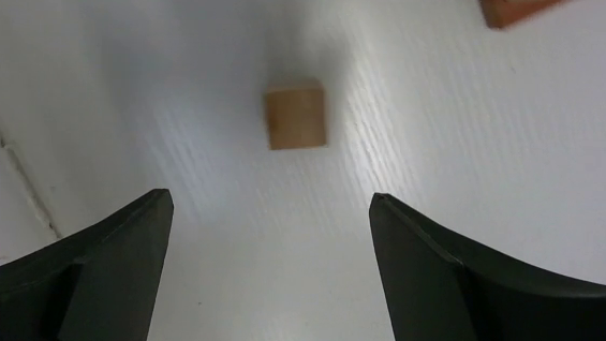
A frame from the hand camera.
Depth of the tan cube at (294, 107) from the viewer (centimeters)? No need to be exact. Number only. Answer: 21
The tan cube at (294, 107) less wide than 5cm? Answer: yep
